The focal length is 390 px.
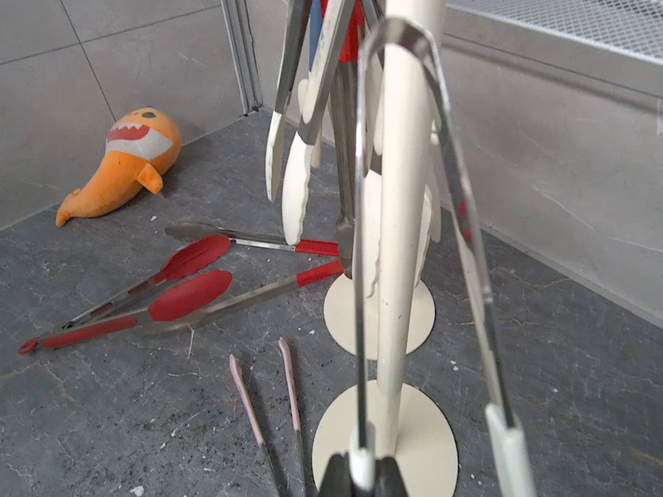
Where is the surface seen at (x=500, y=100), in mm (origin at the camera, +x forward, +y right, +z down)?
(484, 220, -179)

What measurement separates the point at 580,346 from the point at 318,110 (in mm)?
395

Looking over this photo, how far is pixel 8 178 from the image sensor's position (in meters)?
0.691

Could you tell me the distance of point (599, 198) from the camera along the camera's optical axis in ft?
1.465

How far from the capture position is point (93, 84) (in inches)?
27.85

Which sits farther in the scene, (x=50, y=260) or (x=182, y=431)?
(x=50, y=260)

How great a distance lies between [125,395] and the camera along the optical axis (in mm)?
436

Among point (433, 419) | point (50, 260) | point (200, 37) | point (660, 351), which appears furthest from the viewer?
point (200, 37)

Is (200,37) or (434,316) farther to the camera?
(200,37)

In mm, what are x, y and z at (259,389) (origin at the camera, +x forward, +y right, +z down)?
(426, -75, 142)

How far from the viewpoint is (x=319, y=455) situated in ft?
1.218

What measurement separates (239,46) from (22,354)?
623mm

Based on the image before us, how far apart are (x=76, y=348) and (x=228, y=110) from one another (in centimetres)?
57.4

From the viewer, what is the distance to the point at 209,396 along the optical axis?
0.426 m

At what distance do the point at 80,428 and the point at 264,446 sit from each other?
0.191 meters

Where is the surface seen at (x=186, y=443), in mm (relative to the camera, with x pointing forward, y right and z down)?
(396, -141, 179)

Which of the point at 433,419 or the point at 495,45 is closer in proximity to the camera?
the point at 433,419

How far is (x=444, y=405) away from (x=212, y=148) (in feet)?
1.943

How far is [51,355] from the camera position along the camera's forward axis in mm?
479

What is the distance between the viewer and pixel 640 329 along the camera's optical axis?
431 mm

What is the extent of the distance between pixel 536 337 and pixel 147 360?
1.483ft

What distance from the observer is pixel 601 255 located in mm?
474

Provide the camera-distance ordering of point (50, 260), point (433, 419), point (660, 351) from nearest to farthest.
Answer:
point (433, 419) < point (660, 351) < point (50, 260)
